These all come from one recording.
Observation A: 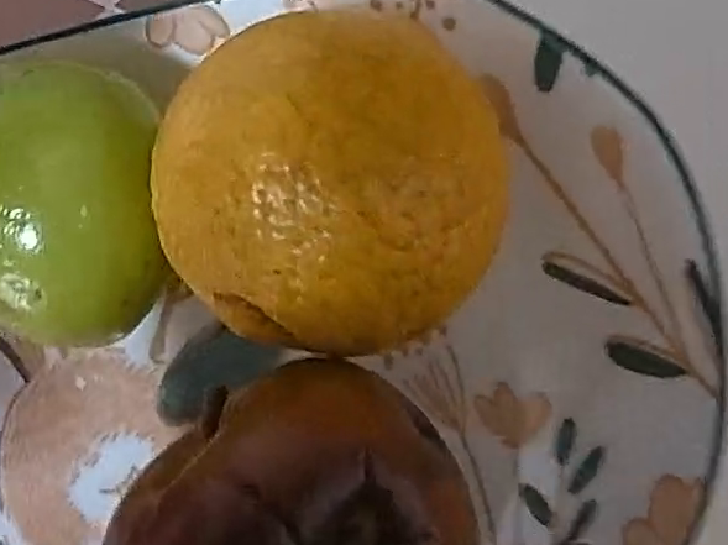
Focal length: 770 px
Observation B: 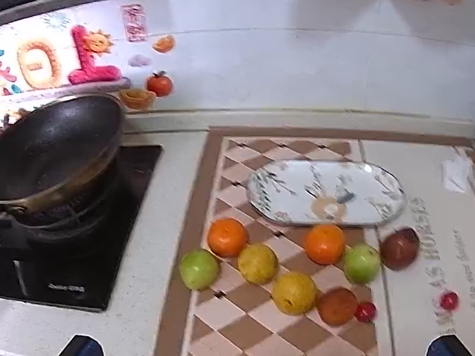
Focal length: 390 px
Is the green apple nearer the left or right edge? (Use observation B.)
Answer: right
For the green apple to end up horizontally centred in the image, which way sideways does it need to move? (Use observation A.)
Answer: right
